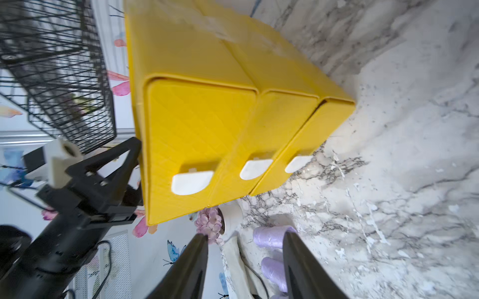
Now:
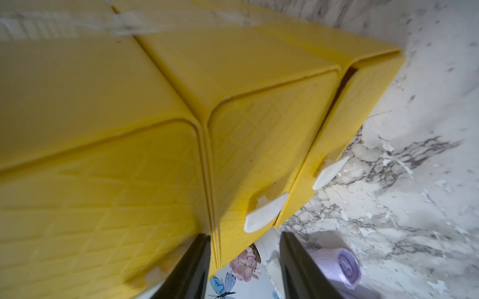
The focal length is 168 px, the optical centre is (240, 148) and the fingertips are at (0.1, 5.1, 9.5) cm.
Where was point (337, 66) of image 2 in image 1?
[318, 96]
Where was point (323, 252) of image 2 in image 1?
[275, 228]
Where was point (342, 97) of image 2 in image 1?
[316, 113]
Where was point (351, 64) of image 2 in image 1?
[325, 98]
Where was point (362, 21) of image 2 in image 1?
[341, 78]
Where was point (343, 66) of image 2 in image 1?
[320, 97]
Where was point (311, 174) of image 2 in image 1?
[287, 160]
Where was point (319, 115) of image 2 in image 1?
[302, 119]
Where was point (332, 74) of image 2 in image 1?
[314, 99]
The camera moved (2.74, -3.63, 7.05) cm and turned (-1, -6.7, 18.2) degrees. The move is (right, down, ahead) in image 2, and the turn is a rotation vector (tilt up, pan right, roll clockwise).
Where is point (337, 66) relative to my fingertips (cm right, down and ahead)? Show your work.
In image 1: (318, 96)
Lens distortion: small, but non-square pixels can throw off triangulation
Depth ≈ 7.9 cm
Right of the camera ≈ 4.6 cm
Down from the camera ≈ -3.6 cm
Offset = (right, down, depth) - fingertips = (4.6, -3.6, 7.9) - (0.1, 5.1, 9.5) = (4.5, -8.7, -1.6) cm
Would closing now pinch that exact spot? no
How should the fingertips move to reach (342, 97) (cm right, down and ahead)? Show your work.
In image 1: (316, 113)
Lens distortion: small, but non-square pixels can throw off triangulation
Depth ≈ 9.1 cm
Right of the camera ≈ 5.5 cm
Down from the camera ≈ -2.6 cm
Offset = (right, down, depth) - fingertips = (5.5, -2.6, 9.1) - (0.1, 5.1, 9.5) = (5.4, -7.7, -0.4) cm
Would closing now pinch that exact spot? no
